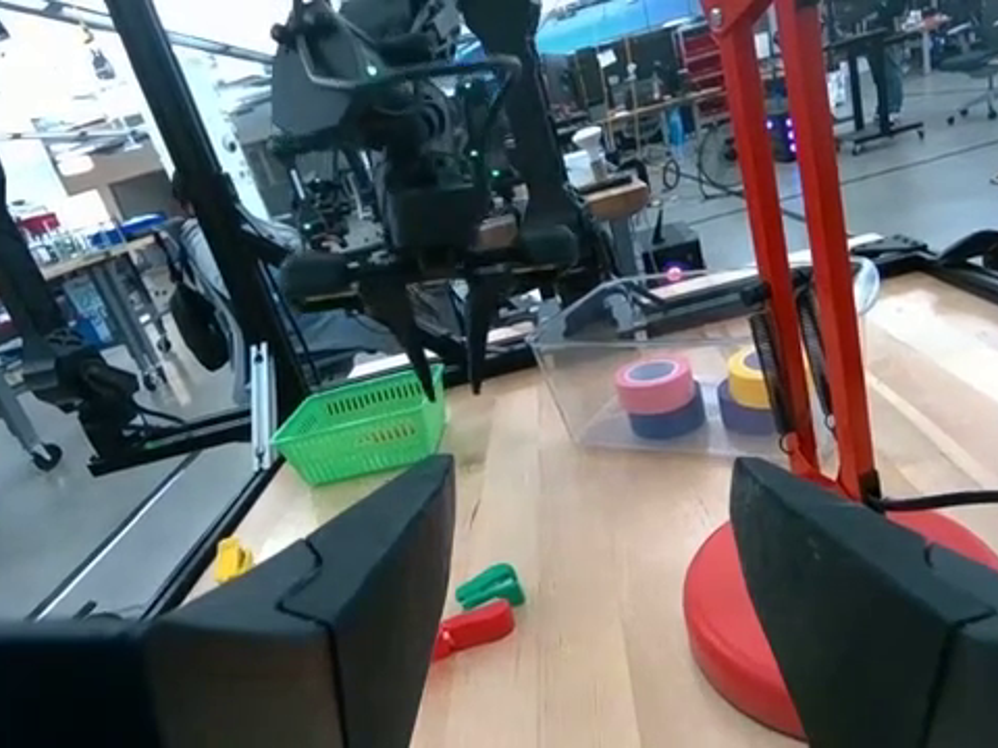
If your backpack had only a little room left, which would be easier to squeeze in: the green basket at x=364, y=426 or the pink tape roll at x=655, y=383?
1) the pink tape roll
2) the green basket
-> 1
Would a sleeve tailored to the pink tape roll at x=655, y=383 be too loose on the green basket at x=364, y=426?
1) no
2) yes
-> 1
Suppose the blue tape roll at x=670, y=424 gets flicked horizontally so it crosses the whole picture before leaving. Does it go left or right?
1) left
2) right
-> 1
